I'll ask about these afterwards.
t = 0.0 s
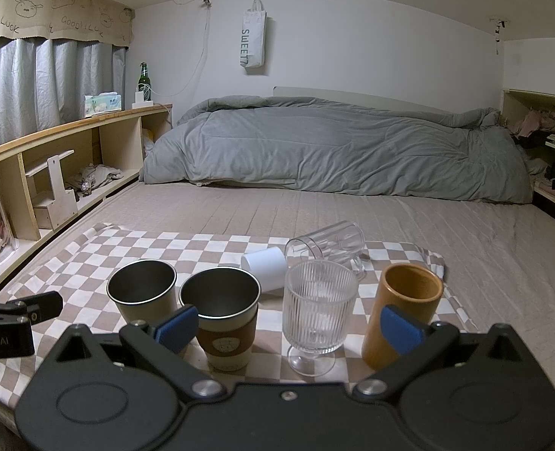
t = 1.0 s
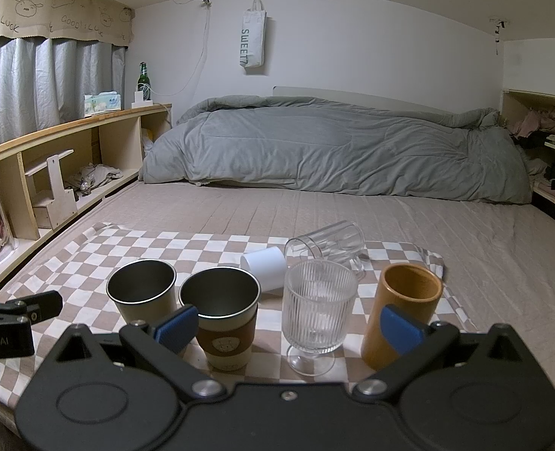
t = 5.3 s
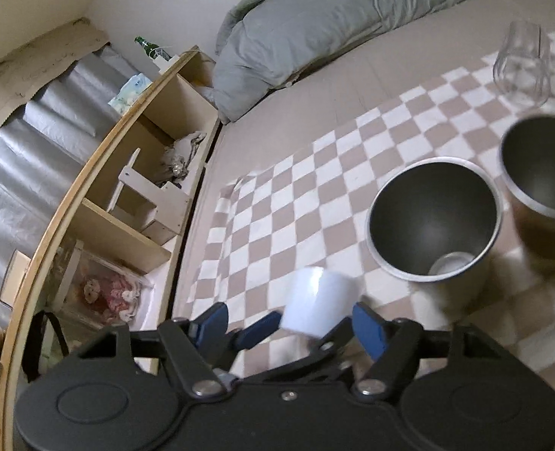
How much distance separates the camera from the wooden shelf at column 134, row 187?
Roughly 60.5 centimetres

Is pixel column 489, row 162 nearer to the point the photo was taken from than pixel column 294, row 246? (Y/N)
Y

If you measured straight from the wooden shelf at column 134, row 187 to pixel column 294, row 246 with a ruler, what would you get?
Roughly 45.2 centimetres

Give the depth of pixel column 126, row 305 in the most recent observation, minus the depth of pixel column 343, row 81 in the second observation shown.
-75.6 centimetres

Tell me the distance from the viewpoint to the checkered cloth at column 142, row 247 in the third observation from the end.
Roughly 54.4 centimetres

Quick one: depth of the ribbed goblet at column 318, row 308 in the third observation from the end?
Roughly 24.5 centimetres

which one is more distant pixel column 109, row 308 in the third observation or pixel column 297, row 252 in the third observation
Pixel column 109, row 308 in the third observation

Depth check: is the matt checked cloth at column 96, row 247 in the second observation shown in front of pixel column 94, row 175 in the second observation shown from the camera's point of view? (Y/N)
Y

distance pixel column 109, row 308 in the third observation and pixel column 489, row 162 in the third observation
Roughly 74.2 centimetres

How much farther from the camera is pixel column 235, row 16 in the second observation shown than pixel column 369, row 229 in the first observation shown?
35.4 centimetres

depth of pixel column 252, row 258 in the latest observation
Roughly 39.4 centimetres

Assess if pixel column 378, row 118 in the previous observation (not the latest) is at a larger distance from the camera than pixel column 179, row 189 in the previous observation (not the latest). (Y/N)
Y

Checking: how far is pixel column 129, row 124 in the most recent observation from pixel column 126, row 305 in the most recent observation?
Roughly 47.0 centimetres

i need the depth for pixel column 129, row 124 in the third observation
Roughly 66.3 centimetres

